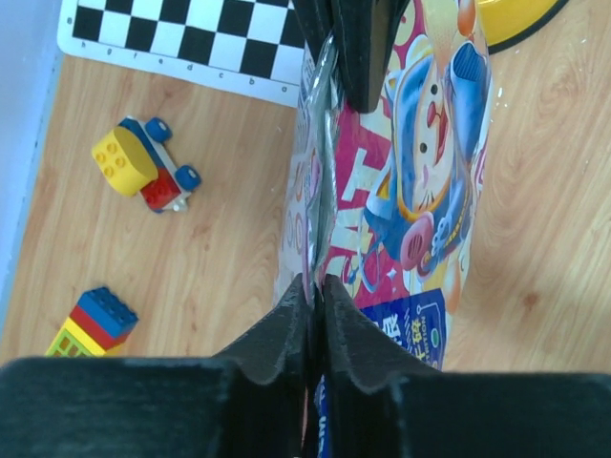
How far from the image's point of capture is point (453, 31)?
0.209m

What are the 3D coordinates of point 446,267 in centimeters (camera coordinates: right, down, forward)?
(9.2, 2.5, 26.6)

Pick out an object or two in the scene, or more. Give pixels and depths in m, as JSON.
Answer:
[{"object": "glossy cat food bag", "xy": [385, 199], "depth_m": 0.169}]

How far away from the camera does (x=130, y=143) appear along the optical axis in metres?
0.413

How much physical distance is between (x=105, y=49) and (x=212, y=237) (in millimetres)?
256

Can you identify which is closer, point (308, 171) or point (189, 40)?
point (308, 171)

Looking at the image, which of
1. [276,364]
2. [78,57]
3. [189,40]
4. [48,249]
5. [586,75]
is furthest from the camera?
[48,249]

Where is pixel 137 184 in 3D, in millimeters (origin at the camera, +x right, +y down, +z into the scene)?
(-162, -43, 407)

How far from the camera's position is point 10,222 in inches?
21.63

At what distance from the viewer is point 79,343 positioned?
1.622 ft

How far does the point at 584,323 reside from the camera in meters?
0.372

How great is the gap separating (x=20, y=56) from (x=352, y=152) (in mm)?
527

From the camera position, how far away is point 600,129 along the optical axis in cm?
35.7

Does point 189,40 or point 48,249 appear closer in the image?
point 189,40

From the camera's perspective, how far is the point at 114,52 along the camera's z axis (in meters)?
0.488

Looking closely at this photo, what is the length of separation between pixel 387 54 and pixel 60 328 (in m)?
0.573

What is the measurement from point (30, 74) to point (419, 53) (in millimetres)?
519

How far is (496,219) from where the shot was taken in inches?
15.24
